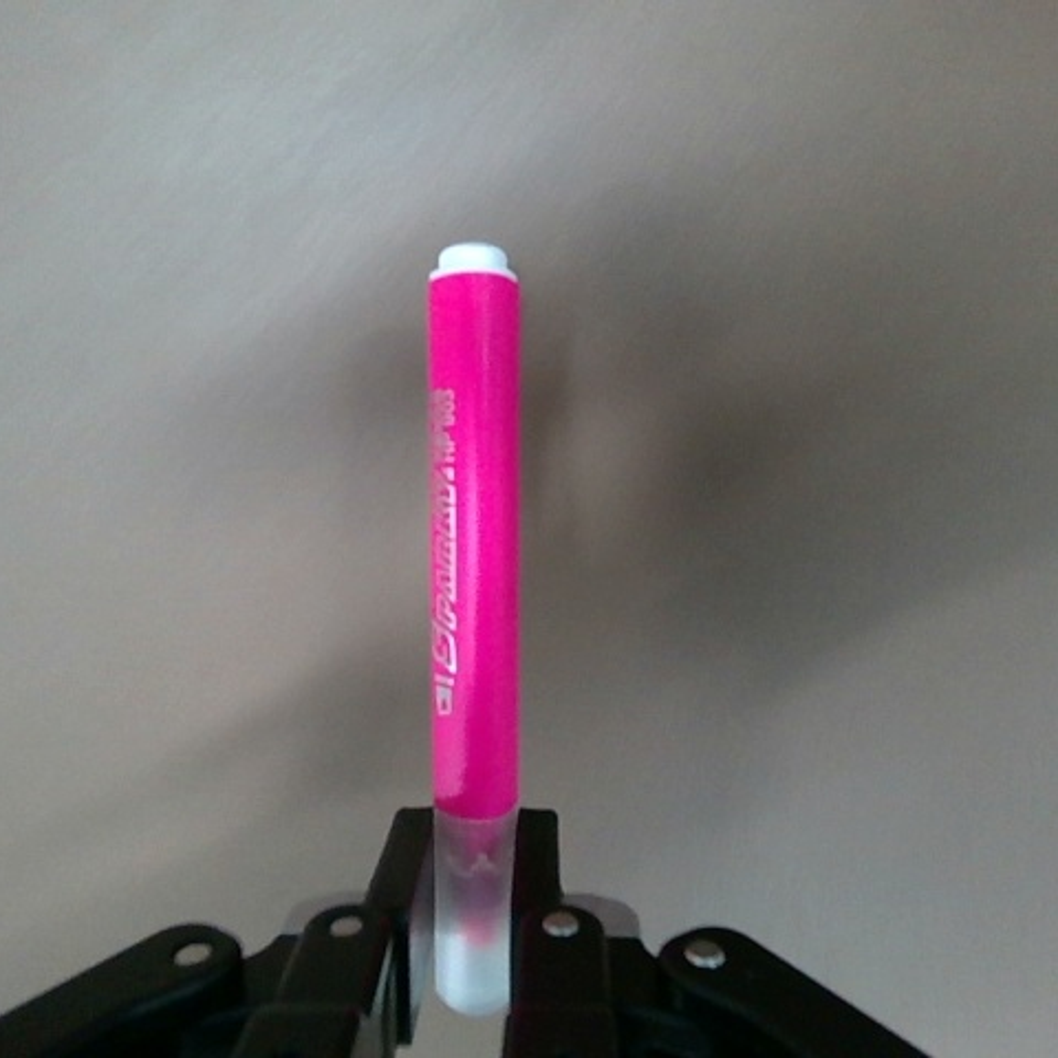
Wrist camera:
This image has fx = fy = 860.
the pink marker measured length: 12.6 centimetres
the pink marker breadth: 1.4 centimetres
